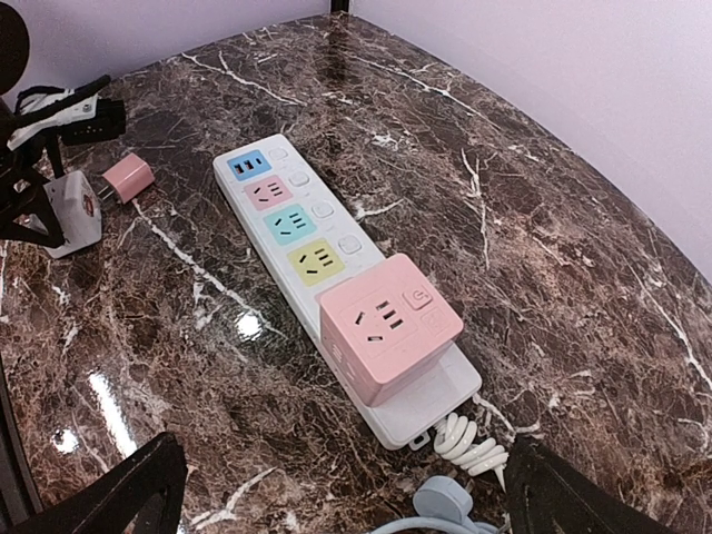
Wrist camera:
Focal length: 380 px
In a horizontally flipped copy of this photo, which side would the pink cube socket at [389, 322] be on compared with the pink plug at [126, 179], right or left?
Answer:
Left.
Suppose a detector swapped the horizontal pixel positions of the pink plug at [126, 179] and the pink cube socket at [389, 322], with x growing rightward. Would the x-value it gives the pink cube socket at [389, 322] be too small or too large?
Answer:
Too small.
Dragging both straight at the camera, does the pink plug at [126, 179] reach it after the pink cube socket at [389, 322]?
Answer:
Yes.
